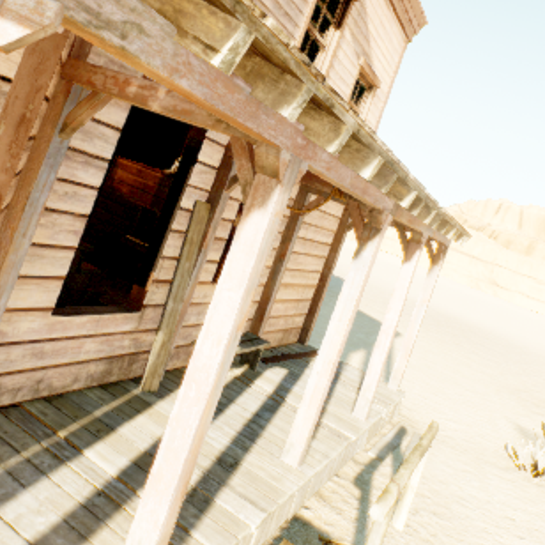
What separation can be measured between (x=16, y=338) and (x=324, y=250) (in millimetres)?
6754

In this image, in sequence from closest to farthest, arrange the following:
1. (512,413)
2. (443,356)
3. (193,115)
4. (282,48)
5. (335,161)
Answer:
(282,48) < (193,115) < (335,161) < (512,413) < (443,356)

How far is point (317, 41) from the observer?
7481 millimetres

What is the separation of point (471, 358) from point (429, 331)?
2.91 metres

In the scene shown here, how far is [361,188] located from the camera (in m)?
4.53

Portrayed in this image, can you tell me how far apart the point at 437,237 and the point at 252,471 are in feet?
15.9

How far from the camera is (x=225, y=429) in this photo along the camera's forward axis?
6151 mm

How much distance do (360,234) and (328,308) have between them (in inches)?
550

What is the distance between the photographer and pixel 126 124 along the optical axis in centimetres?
502

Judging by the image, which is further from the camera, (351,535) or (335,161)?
(351,535)

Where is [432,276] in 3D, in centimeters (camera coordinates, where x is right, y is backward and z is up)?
(275, -1012, 1)

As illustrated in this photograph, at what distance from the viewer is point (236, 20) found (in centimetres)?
182

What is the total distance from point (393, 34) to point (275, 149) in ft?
25.9

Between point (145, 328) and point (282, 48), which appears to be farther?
point (145, 328)

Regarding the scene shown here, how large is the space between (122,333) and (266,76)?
406cm

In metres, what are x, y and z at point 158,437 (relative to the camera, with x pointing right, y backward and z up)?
(-1.03, -5.41, -1.41)

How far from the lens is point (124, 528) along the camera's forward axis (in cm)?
407

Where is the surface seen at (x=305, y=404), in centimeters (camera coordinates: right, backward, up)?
(31, -588, -121)

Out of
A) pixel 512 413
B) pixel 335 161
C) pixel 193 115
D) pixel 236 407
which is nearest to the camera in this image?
pixel 193 115

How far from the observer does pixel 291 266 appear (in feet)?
30.9

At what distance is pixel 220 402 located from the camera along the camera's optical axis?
6.77 m

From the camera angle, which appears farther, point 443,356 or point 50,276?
point 443,356

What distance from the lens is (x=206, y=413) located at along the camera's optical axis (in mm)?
3406
